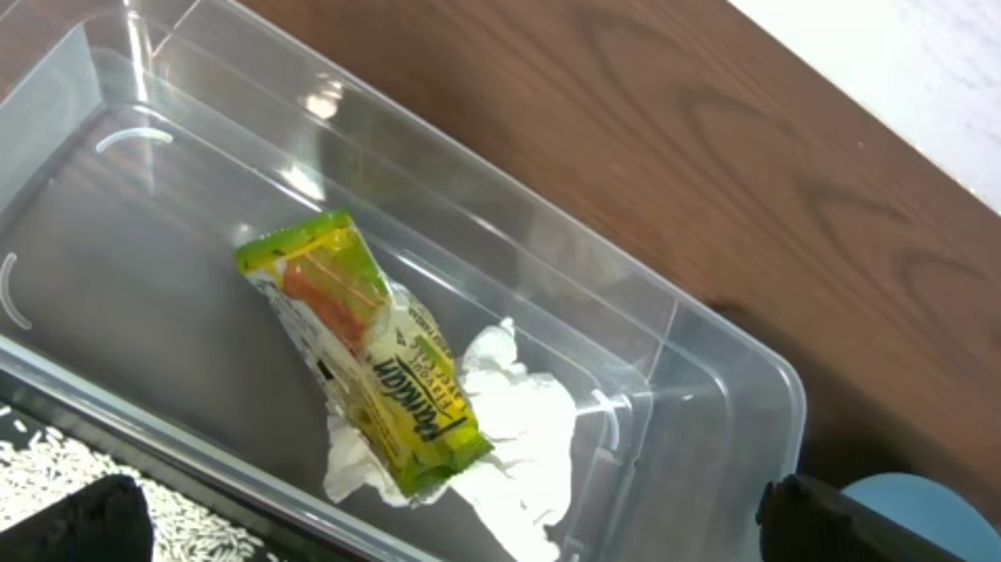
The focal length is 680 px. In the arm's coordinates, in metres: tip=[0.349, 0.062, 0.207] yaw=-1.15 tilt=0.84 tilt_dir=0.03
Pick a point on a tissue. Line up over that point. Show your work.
Tissue: pixel (513, 441)
Where the gripper would land: (296, 496)
Gap right in the picture: about 0.105 m
Gap up in the picture: about 0.023 m
Picture right, in the arm's axes = (cos(yaw), sin(yaw)) = (cos(-1.15), sin(-1.15)) = (0.408, -0.913)
Picture up, in the arm's axes = (-sin(yaw), cos(yaw)) = (0.913, 0.408)
Move = gap right * picture right + gap up * picture up = 0.105 * (0.408, -0.913) + 0.023 * (0.913, 0.408) = (0.064, -0.086) m
Goal = tip + move = (0.349, 0.062) + (0.064, -0.086) = (0.413, -0.024) m
Length of the move = sqrt(0.064^2 + (-0.086)^2) = 0.107 m
Lined up already (within 0.02 m)? 0.107 >= 0.02, so no
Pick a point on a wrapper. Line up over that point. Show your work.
Wrapper: pixel (368, 355)
Where the gripper would land: (296, 496)
Gap right in the picture: about 0.038 m
Gap up in the picture: about 0.056 m
Picture right, in the arm's axes = (cos(yaw), sin(yaw)) = (cos(-1.15), sin(-1.15)) = (0.408, -0.913)
Picture up, in the arm's axes = (-sin(yaw), cos(yaw)) = (0.913, 0.408)
Move = gap right * picture right + gap up * picture up = 0.038 * (0.408, -0.913) + 0.056 * (0.913, 0.408) = (0.067, -0.012) m
Goal = tip + move = (0.349, 0.062) + (0.067, -0.012) = (0.416, 0.050) m
Length of the move = sqrt(0.067^2 + (-0.012)^2) = 0.068 m
Lined up already (within 0.02 m)? 0.068 >= 0.02, so no
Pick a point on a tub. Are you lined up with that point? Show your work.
Tub: pixel (32, 103)
Where the gripper would land: (296, 496)
Gap right in the picture: about -0.097 m
Gap up in the picture: about 0.133 m
Picture right, in the arm's axes = (cos(yaw), sin(yaw)) = (cos(-1.15), sin(-1.15)) = (0.408, -0.913)
Picture up, in the arm's axes = (-sin(yaw), cos(yaw)) = (0.913, 0.408)
Move = gap right * picture right + gap up * picture up = -0.097 * (0.408, -0.913) + 0.133 * (0.913, 0.408) = (0.082, 0.143) m
Goal = tip + move = (0.349, 0.062) + (0.082, 0.143) = (0.431, 0.205) m
Length of the move = sqrt(0.082^2 + 0.143^2) = 0.165 m
Lined up (within 0.02 m)? 0.165 >= 0.02, so no
